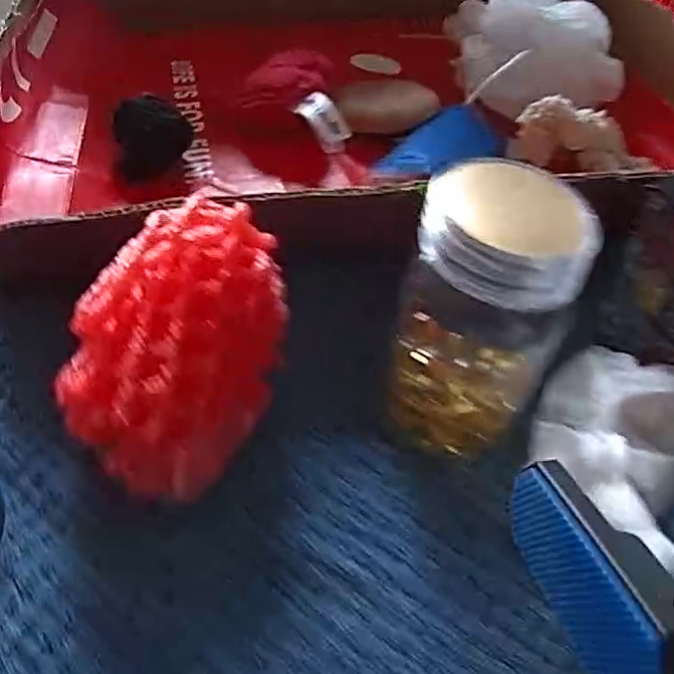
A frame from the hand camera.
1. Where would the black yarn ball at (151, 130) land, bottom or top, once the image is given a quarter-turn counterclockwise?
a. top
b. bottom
b
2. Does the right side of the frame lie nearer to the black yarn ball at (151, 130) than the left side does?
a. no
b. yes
a
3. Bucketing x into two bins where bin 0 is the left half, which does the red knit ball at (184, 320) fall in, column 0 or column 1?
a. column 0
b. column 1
a
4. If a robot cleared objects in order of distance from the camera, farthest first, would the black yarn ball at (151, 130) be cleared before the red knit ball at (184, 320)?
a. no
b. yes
b
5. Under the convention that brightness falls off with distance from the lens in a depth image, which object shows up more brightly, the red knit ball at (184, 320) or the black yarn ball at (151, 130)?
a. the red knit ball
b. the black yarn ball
a
